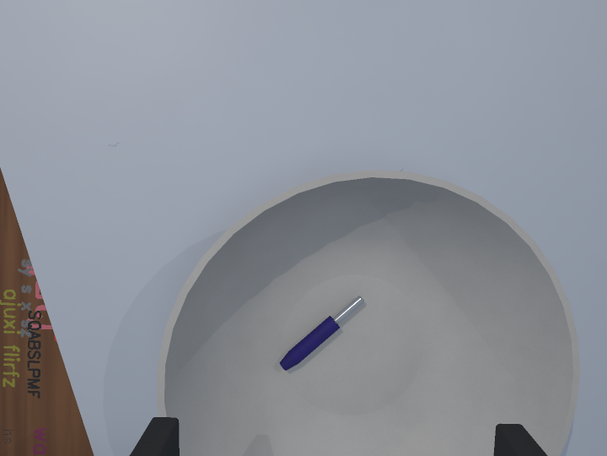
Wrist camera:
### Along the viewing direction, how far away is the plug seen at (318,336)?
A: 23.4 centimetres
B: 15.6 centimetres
A

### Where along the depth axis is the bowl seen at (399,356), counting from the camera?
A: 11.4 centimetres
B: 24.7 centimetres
B

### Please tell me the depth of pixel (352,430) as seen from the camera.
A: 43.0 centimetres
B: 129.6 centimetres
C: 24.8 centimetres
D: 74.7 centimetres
C

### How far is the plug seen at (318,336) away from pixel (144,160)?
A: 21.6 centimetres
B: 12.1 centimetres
B

